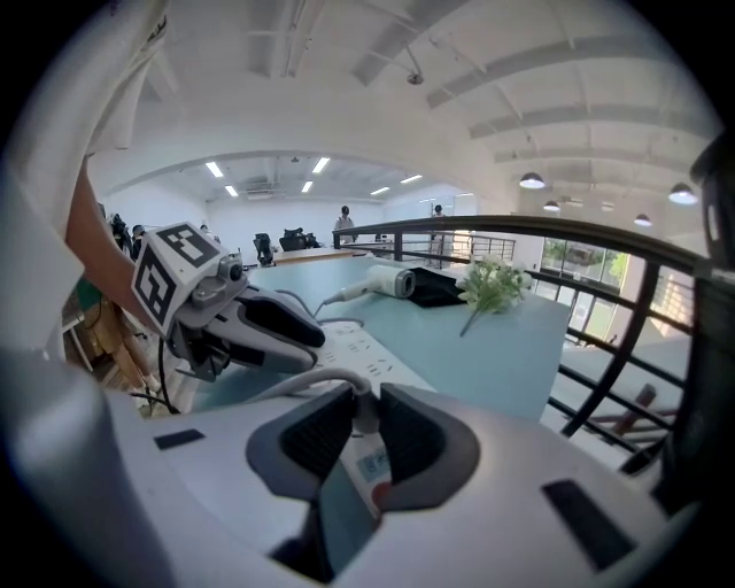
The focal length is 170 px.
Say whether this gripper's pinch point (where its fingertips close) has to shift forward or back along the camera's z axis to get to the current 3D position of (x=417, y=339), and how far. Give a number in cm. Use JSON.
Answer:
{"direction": "forward", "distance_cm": 15.5}

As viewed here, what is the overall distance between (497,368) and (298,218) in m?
6.63

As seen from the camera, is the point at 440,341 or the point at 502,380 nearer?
the point at 502,380

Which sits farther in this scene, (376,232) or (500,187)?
(500,187)

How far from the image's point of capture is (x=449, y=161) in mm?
3037

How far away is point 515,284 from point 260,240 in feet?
17.10

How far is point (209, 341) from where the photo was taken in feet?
0.38

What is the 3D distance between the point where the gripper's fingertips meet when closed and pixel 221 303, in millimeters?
145

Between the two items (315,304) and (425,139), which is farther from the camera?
(425,139)

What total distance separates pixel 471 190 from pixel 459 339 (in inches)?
195.94

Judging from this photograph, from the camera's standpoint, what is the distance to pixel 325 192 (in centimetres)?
535.0

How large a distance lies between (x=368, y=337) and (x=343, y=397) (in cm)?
13.0

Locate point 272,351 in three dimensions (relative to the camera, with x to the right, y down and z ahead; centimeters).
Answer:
(-8.2, 4.7, 13.3)

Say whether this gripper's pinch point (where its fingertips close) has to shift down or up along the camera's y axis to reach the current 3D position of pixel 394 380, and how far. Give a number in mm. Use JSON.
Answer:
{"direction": "down", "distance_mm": 22}

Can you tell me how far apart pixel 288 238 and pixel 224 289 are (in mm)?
3380

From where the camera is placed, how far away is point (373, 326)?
0.991 feet

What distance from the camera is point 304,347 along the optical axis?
0.16 meters

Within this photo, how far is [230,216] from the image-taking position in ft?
15.19

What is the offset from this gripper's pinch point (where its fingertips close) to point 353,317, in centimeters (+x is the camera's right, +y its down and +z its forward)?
(-2.5, -1.3, 22.7)

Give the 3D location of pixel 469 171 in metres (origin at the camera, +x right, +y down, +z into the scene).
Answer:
(2.440, -3.080, 3.391)

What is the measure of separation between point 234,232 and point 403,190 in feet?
19.45

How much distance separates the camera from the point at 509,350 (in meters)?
0.21

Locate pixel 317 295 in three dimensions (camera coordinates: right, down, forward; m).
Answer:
(-0.144, -0.003, 0.467)

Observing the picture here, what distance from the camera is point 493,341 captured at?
240 mm

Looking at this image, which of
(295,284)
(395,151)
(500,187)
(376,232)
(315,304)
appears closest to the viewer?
(315,304)

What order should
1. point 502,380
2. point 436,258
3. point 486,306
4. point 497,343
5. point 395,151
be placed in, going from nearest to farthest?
point 502,380 → point 497,343 → point 486,306 → point 436,258 → point 395,151

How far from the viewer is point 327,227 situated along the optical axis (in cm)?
578.3
